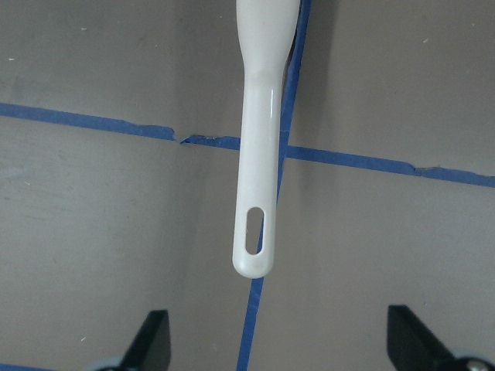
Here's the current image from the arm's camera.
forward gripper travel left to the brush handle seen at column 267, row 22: 6 cm
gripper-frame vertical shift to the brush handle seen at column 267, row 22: 15 cm up
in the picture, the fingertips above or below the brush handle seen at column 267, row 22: below
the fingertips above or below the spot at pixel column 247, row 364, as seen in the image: above
